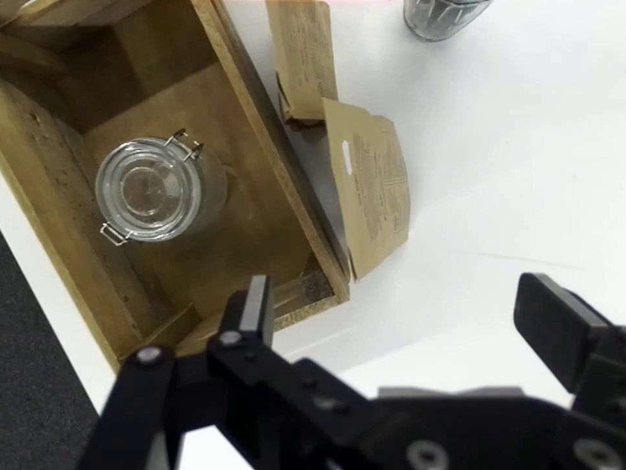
Prompt: The point at (x=8, y=217) — depth (centimeters)?
Response: 52.4 cm

Prompt: Would you say the point at (x=316, y=83) is behind the point at (x=513, y=230), depth-wise, from the camera's view?
Response: no

Prompt: Estimate the distance that separates the point at (x=513, y=230) and the point at (x=26, y=44). Use centimeters.
Response: 53.4 cm

Prompt: Would the point at (x=561, y=280) be more than 28 cm from the camera in this shot?
Response: yes

Prompt: How far is the point at (x=26, y=44) from where the picture was taken (centimeters)?
Response: 43.4 cm

Prompt: Looking at this photo, what's the depth of the point at (x=109, y=77) (centimeters)?
Response: 48.8 cm

